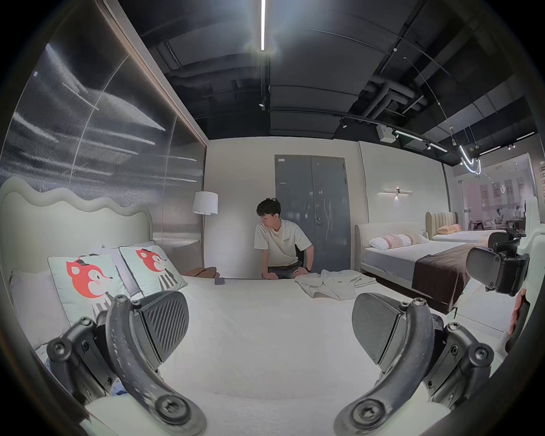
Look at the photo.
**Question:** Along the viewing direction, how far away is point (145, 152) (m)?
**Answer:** Point (145, 152) sits 1.24 metres from the camera.

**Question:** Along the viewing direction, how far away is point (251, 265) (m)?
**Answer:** Point (251, 265) sits 2.80 metres from the camera.

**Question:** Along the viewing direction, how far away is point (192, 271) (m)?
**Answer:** Point (192, 271) sits 1.75 metres from the camera.

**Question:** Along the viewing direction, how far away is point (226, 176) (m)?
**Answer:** Point (226, 176) sits 2.93 metres from the camera.

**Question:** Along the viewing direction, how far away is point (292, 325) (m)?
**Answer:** Point (292, 325) sits 0.60 metres from the camera.

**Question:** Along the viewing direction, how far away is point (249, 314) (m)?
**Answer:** Point (249, 314) sits 0.71 metres from the camera.

